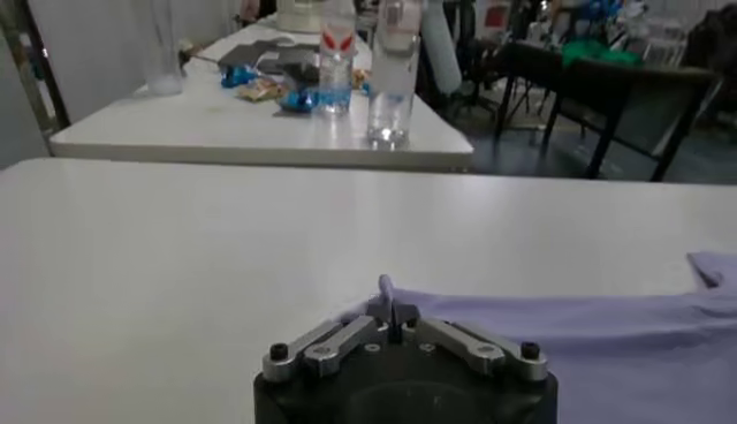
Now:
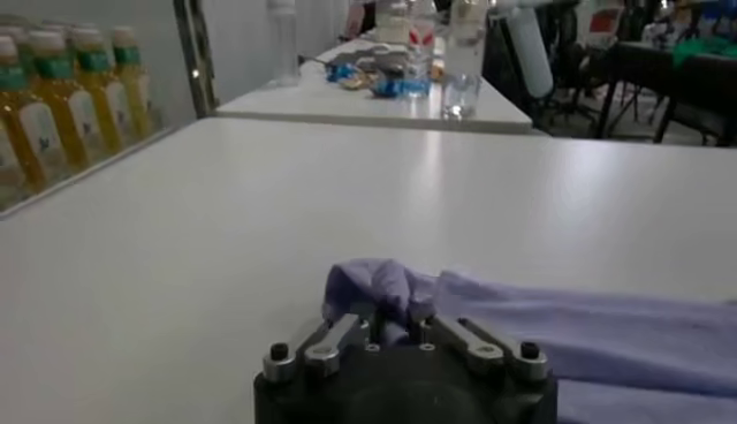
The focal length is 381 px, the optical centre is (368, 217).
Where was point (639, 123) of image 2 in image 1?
[530, 115]
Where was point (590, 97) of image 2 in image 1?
[488, 90]
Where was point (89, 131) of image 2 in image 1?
out of view
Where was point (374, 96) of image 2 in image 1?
[283, 112]
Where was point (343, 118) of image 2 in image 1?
[245, 149]
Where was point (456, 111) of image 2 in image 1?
[386, 135]
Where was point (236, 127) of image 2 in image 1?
[80, 176]
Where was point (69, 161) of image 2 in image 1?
out of view
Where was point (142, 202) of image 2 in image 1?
out of view
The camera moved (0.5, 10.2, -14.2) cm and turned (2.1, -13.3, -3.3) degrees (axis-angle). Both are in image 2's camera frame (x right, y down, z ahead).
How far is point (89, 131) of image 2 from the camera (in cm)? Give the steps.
Same point in image 1: out of view, so can't triangulate
Depth by eye ≈ 59.5 cm
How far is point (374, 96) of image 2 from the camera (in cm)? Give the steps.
Same point in image 1: (283, 112)
Lens distortion: small
Corrected for the turn = (283, 112) rotated by (-2.1, 13.3, 3.3) degrees = (379, 127)
Shift in y = 127 − 96 = 31 px
Pixels from centre = 127 − 217 = -90 px
Depth = (focal length × move down − pixels from centre × move ahead) ÷ shift = (381 × 10.2 − (-90) × (-14.2)) ÷ 31 = (3886.2 − 1278) ÷ 31 = 2608.2 ÷ 31 = 84.1 cm
